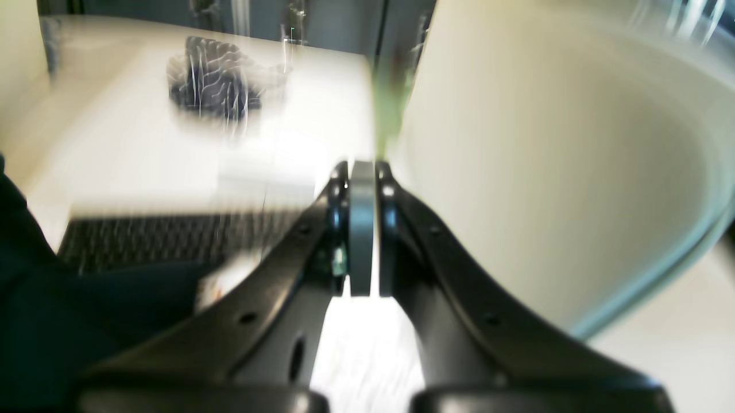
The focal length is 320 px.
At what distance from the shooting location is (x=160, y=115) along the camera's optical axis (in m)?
0.800

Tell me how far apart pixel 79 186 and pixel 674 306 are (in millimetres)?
1249

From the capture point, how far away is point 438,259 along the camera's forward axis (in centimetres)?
7.2

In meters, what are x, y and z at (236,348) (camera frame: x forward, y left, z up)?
(0.050, 0.021, -0.023)

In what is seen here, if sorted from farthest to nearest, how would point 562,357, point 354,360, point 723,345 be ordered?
point 723,345 > point 354,360 > point 562,357

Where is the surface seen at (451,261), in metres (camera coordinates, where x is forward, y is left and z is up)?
(0.072, -0.019, -0.013)

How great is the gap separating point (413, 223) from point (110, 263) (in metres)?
0.593

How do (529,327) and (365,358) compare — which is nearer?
(529,327)

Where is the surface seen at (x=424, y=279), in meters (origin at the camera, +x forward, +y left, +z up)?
(0.076, -0.014, -0.018)

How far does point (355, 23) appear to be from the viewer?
1181 millimetres

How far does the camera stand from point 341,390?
1.456ft

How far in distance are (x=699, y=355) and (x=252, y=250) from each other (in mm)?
875

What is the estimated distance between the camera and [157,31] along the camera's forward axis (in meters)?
1.165

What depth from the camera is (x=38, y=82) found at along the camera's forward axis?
0.796 m

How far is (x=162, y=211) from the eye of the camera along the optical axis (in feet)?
1.923

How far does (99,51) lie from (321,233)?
4.314 ft

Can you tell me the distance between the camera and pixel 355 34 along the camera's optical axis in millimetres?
1208

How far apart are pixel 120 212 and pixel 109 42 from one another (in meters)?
0.833

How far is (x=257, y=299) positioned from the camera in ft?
0.201

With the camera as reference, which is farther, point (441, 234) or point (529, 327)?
point (441, 234)

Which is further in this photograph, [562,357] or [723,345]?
[723,345]

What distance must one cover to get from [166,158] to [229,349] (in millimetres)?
781

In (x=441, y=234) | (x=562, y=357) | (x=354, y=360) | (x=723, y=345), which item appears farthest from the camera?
(x=723, y=345)
